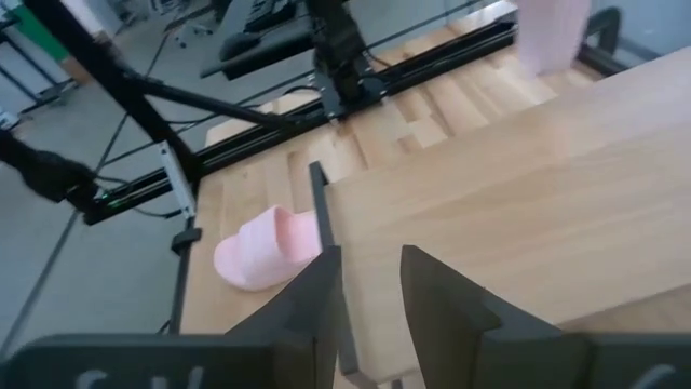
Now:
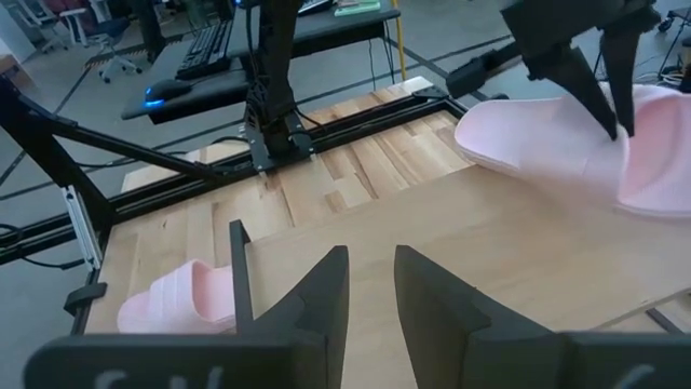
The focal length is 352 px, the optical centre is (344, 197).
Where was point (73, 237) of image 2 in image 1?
[171, 188]
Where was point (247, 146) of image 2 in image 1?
[317, 94]
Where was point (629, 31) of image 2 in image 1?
moved
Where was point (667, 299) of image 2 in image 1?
out of view
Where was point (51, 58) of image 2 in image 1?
[135, 30]
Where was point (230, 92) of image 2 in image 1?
[298, 40]
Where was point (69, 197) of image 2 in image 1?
[163, 152]
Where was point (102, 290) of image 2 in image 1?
[198, 234]
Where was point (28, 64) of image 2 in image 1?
[118, 37]
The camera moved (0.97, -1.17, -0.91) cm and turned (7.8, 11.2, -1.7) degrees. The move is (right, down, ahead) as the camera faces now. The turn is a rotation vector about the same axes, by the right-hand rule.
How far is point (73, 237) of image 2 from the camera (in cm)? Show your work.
In image 1: (171, 188)
Lens distortion: small
Without the rotation = (171, 188) rotated by (-7.8, -11.2, 1.7) degrees = (73, 231)
Parallax in y = 231 - 237 = -6 px, too small to triangulate
Estimated depth ≈ 67.2 cm
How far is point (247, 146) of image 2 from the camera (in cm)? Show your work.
In image 1: (317, 94)
Lens distortion: small
Without the rotation = (317, 94) rotated by (-7.8, -11.2, 1.7) degrees = (250, 140)
Parallax in y = 140 - 146 = -6 px, too small to triangulate
Estimated depth ≈ 79.2 cm
